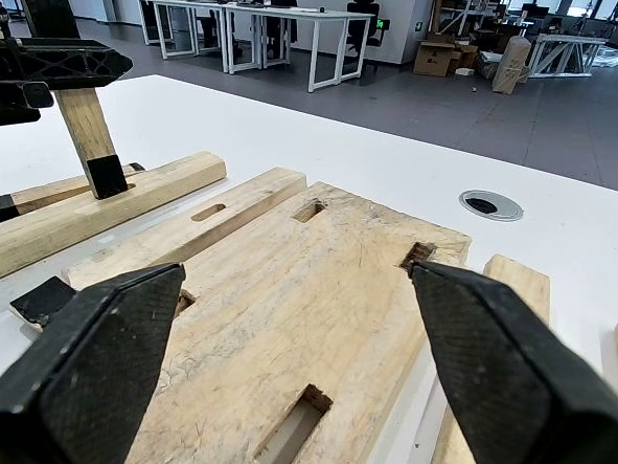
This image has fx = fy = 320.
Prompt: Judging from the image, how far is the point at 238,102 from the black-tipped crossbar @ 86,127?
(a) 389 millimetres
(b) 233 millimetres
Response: a

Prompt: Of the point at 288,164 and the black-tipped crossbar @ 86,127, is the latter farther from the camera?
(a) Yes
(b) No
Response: b

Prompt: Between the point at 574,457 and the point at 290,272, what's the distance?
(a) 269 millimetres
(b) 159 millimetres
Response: b

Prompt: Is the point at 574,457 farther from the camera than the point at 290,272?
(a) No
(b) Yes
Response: a

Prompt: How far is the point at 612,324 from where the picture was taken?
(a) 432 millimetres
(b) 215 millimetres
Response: b

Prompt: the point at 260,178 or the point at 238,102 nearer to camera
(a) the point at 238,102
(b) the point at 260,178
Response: b

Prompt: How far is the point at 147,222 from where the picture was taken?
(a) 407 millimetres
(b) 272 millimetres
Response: b

